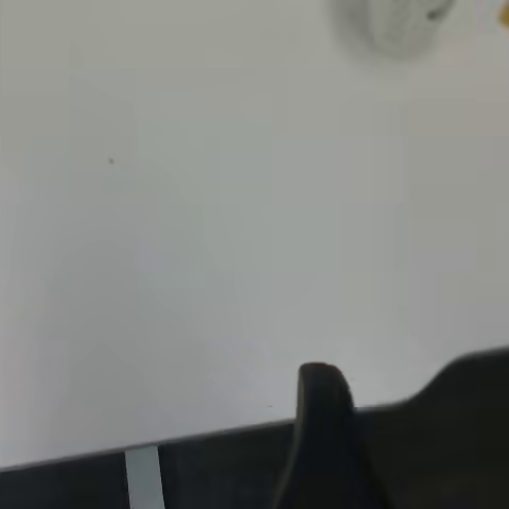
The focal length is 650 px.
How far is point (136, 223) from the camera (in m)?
0.533
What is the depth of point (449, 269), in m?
0.502
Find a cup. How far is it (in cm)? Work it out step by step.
Location: (391, 21)
Edges: (368, 28), (438, 28)
Size in the image = 438 - 368 = 70 px
Actual size ≈ 6.0 cm
Depth = focal length · actual size / size in the image = 650 · 6.0 / 70 = 55.7 cm
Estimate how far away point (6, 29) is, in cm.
62.2
